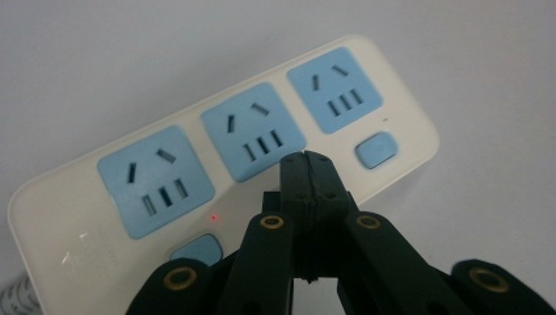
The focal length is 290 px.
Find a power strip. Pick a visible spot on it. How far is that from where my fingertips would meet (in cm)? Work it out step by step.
Where the fingertips would meet: at (302, 176), depth ≈ 11.4 cm
Power strip: at (155, 200), depth ≈ 10.5 cm
Ahead = object depth - fingertip depth = 10.5 - 11.4 = -0.9 cm
Right of the fingertips ≈ -5.5 cm
Down from the fingertips ≈ 0.8 cm
Distance = sqrt(ahead^2 + right^2 + down^2) = sqrt((-0.9)^2 + (-5.5)^2 + 0.8^2) = 5.6 cm
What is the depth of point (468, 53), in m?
0.181
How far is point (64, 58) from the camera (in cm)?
14.9
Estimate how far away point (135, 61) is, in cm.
15.4
